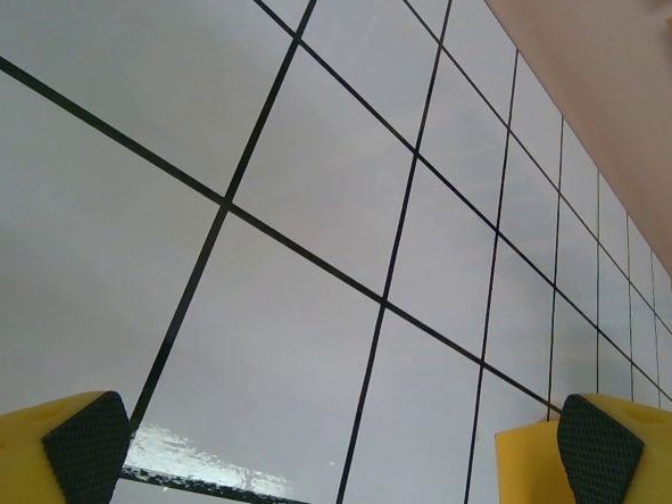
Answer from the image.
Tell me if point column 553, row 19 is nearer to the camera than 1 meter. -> yes
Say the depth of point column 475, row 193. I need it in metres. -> 0.32
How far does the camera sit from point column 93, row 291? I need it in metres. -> 0.14
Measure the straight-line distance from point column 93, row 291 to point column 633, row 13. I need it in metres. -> 0.48
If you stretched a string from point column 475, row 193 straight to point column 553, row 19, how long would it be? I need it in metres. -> 0.22
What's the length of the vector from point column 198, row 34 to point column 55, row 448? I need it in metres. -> 0.17
